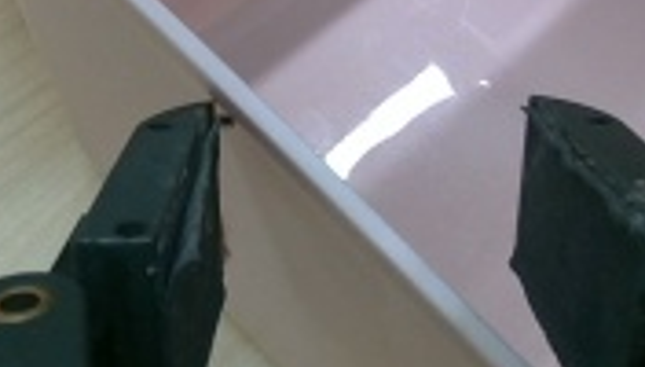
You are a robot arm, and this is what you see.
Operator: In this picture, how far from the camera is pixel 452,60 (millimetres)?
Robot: Pixel 452,60 sits about 247 mm away.
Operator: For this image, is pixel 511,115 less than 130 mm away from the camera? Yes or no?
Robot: no
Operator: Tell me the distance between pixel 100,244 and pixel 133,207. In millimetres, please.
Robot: My estimate is 6 mm.
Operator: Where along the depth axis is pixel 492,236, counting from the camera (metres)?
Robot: Maybe 0.224 m.
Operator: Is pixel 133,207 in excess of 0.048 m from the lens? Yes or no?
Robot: yes
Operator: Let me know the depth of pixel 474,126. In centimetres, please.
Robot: I'd estimate 23.8 cm.
